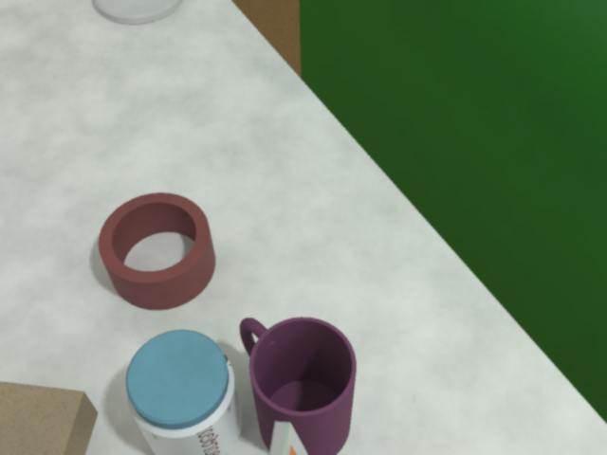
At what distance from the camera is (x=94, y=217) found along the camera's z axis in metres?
0.709

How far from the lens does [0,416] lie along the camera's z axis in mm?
540

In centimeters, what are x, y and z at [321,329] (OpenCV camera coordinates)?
(1.3, 7.5, 51.9)

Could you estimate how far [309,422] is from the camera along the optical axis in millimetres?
482

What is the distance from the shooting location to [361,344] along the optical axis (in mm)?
623

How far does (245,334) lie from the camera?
21.91 inches

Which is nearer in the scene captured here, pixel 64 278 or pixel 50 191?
pixel 64 278

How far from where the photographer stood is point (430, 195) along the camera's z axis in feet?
3.776

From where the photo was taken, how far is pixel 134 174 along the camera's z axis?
74.2cm

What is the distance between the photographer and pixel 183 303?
0.648 metres

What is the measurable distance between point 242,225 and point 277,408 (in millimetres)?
261

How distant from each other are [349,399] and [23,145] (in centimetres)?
48.1

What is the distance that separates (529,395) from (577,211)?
0.330 m

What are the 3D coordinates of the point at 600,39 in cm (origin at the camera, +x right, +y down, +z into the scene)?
(29.4, -18.6, 70.0)

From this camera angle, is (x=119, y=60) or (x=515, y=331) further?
(x=119, y=60)

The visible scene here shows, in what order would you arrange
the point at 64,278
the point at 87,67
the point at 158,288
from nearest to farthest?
the point at 158,288, the point at 64,278, the point at 87,67

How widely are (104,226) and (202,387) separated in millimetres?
216
